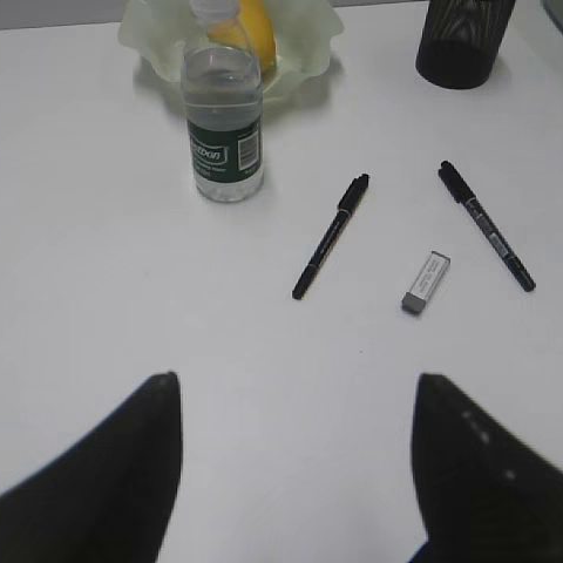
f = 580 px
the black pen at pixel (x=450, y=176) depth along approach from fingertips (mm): 391
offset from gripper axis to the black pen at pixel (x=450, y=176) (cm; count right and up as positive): 14, -4
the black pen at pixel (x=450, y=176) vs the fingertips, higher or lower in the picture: higher
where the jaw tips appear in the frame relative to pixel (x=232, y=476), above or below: above
